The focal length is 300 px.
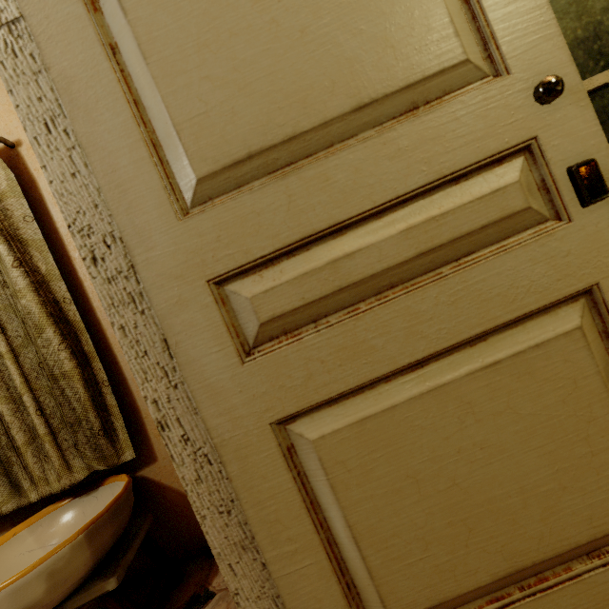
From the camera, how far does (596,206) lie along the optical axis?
70cm

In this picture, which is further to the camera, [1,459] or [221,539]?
[1,459]

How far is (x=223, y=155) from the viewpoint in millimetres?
705

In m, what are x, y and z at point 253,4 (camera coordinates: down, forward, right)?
(-0.69, 0.70, -0.12)

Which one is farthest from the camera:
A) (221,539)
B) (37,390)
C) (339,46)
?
(37,390)

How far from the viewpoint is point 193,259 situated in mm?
710

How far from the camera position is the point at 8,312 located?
4.94ft

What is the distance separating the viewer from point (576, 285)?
0.70m

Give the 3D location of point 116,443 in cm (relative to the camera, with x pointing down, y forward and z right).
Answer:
(69, 150, -92)

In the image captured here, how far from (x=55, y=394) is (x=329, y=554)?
57.1 inches

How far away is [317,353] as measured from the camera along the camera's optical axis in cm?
71

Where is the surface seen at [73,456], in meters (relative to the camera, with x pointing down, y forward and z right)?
(0.75, 1.51, -1.14)

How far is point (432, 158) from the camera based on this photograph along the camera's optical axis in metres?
0.70

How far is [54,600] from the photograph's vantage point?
3.46ft

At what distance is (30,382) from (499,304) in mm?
1992

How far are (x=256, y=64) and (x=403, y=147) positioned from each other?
39 cm

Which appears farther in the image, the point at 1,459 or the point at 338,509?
the point at 1,459

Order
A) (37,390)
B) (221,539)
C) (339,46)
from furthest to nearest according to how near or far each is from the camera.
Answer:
1. (37,390)
2. (221,539)
3. (339,46)

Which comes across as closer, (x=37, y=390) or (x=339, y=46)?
(x=339, y=46)

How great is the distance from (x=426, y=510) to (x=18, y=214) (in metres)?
2.04

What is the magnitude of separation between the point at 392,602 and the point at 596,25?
8.94ft

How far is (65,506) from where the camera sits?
154 centimetres

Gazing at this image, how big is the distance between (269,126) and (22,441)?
73.7 inches
